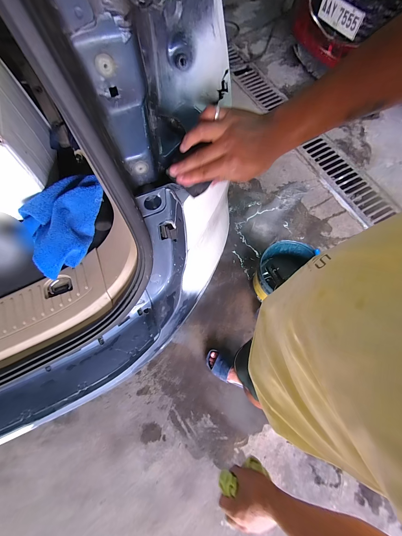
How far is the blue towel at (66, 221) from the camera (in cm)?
49.6
